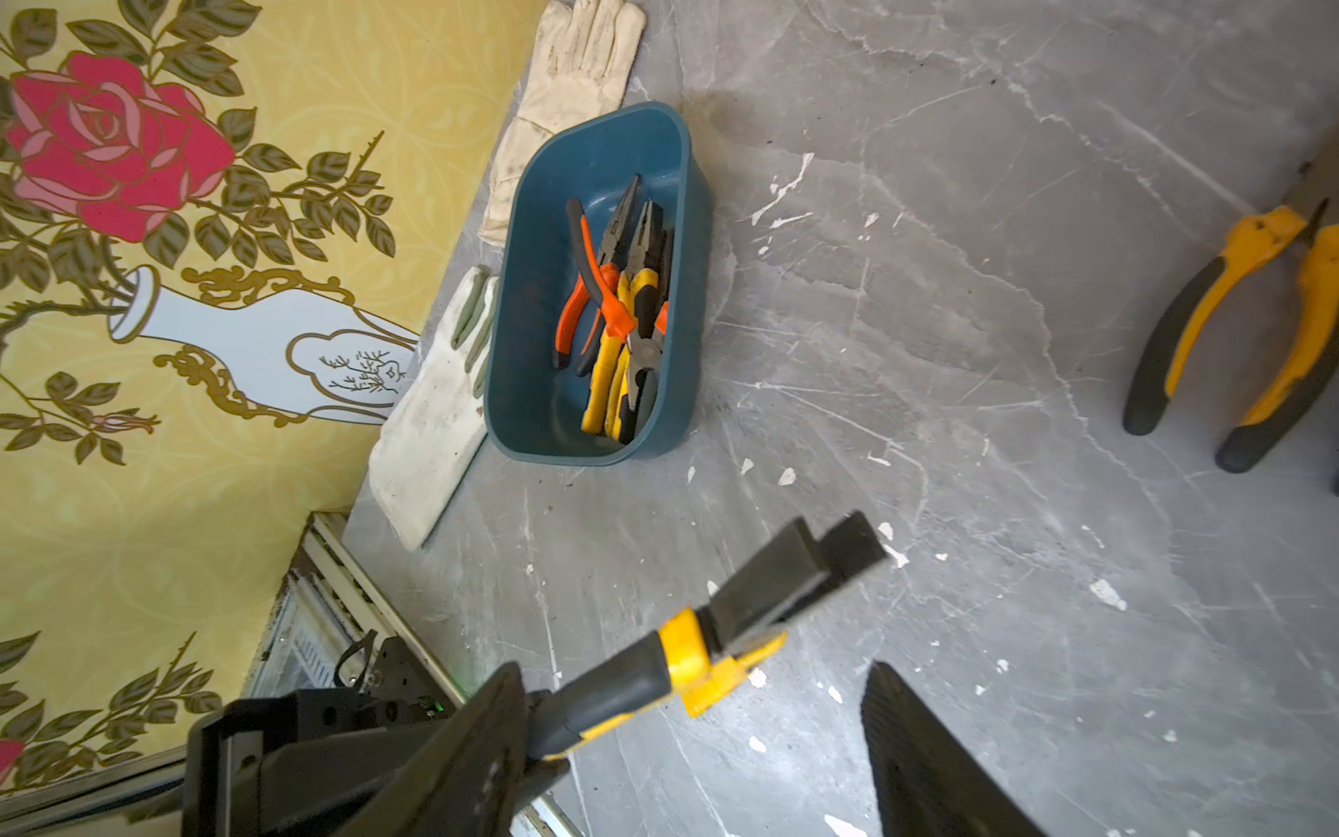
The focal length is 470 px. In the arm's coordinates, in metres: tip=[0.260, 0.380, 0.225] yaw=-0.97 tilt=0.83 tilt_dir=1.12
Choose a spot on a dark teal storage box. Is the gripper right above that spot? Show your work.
Dark teal storage box: at (588, 164)
Spot straight below the gripper: (857, 593)
Offset right in the image: about -0.179 m
Offset up in the image: about 0.307 m
Image right, in the arm's axes = (cos(yaw), sin(yaw)) = (cos(-0.97), sin(-0.97)) = (0.565, -0.825)
Image up, in the arm's axes = (-sin(yaw), cos(yaw)) = (0.825, 0.565)
Move = offset right * image right + offset up * image up = -0.179 * (0.565, -0.825) + 0.307 * (0.825, 0.565) = (0.152, 0.321) m
New position = tip + move = (0.260, 0.380) + (0.152, 0.321) = (0.412, 0.701) m
Length of the move = sqrt(0.152^2 + 0.321^2) = 0.355 m
Lined up (within 0.02 m)? 0.355 >= 0.02, so no
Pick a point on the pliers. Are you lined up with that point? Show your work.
Pliers: at (616, 231)
Spot straight below the gripper: (857, 593)
Offset right in the image: about -0.162 m
Offset up in the image: about 0.255 m
Image right, in the arm's axes = (cos(yaw), sin(yaw)) = (cos(-0.97), sin(-0.97)) = (0.565, -0.825)
Image up, in the arm's axes = (-sin(yaw), cos(yaw)) = (0.825, 0.565)
Move = offset right * image right + offset up * image up = -0.162 * (0.565, -0.825) + 0.255 * (0.825, 0.565) = (0.119, 0.278) m
New position = tip + move = (0.260, 0.380) + (0.119, 0.278) = (0.379, 0.658) m
Length of the move = sqrt(0.119^2 + 0.278^2) = 0.302 m
Lined up (within 0.02 m)? 0.302 >= 0.02, so no
